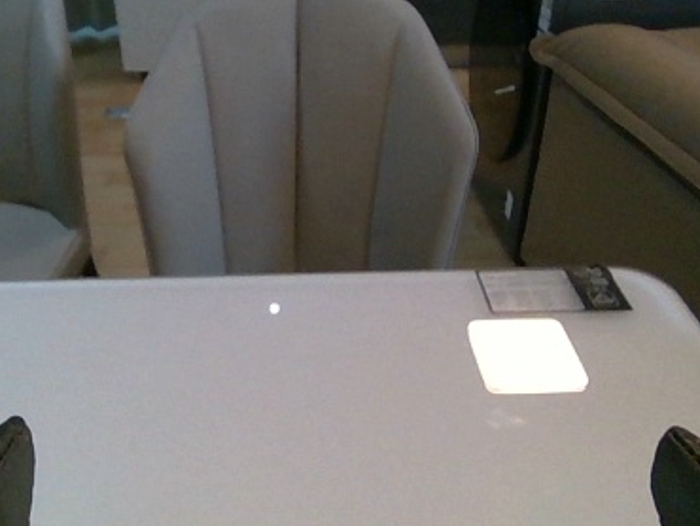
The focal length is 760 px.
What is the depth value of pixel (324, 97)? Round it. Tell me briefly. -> 104 cm or so.
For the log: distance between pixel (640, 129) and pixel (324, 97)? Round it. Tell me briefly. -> Looks like 65 cm.
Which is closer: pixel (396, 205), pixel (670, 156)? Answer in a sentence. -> Pixel (396, 205) is closest.
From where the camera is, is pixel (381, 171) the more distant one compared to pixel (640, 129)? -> No
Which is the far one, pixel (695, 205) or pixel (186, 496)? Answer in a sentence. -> It's pixel (695, 205).
